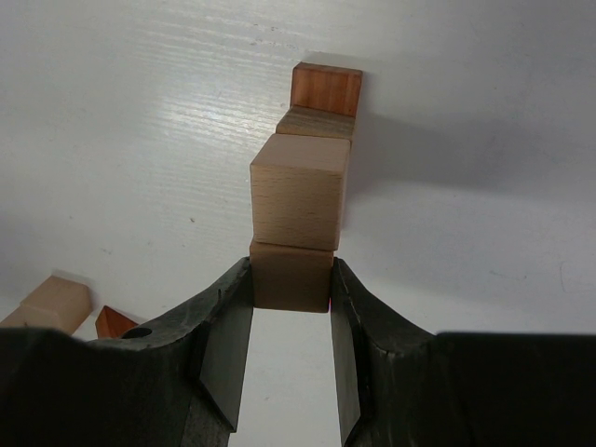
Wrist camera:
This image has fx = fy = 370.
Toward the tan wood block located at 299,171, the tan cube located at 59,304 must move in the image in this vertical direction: up.
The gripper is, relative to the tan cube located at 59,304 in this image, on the right.
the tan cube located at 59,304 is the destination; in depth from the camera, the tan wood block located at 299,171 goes farther
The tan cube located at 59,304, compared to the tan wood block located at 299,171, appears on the left side in the image.
